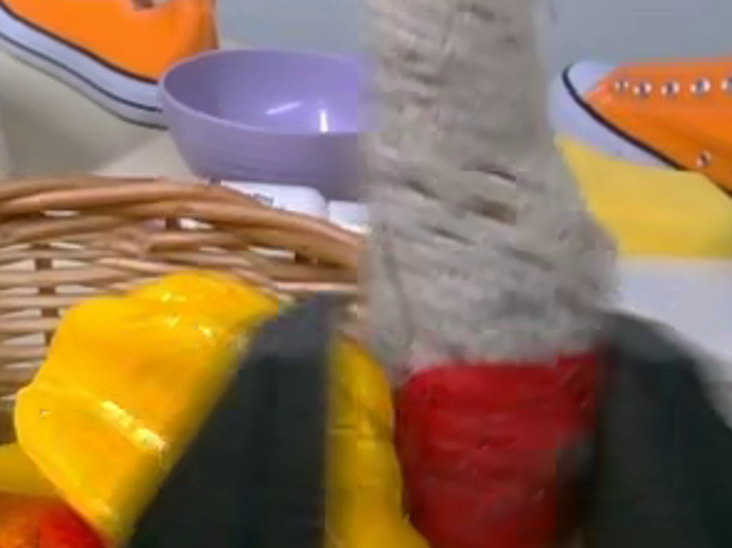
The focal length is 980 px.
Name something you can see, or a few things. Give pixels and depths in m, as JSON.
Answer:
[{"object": "handle", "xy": [457, 192], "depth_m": 0.077}]

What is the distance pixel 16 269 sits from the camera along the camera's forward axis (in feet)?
0.770

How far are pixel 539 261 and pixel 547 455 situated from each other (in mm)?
17

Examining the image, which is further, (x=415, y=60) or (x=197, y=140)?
(x=197, y=140)

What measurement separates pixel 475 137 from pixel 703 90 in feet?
1.486

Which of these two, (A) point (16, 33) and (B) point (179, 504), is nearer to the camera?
(B) point (179, 504)

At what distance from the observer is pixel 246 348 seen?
0.087 meters

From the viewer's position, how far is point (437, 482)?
0.084m

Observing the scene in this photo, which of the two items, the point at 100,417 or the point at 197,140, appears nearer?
the point at 100,417

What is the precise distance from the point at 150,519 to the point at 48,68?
587 millimetres

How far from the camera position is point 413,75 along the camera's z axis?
80 mm

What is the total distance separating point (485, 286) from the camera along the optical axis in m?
0.078

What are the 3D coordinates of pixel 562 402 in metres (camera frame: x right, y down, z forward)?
(0.016, 0.011, 0.081)

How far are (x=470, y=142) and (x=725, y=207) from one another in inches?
15.24

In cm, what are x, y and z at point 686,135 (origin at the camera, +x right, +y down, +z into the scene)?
(15.9, -6.9, 49.1)

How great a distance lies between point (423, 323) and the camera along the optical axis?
0.265 ft

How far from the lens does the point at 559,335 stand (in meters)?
0.080

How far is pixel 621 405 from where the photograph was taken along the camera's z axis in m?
0.081
